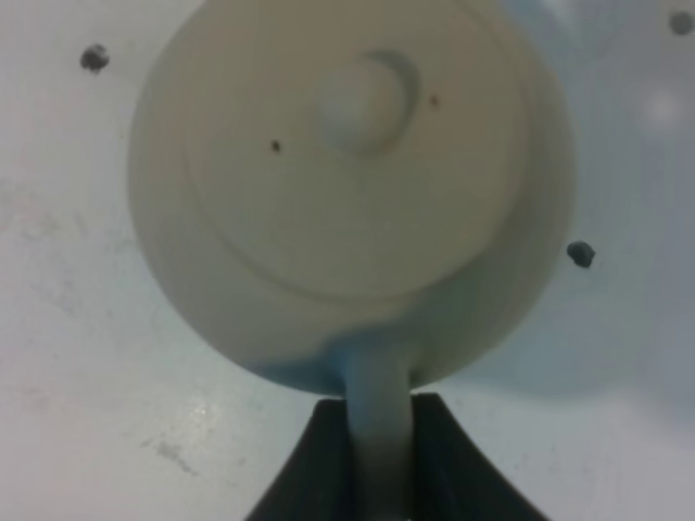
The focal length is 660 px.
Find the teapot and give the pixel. [349, 186]
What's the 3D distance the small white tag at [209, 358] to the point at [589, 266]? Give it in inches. can't see any small white tag
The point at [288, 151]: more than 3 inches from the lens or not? yep
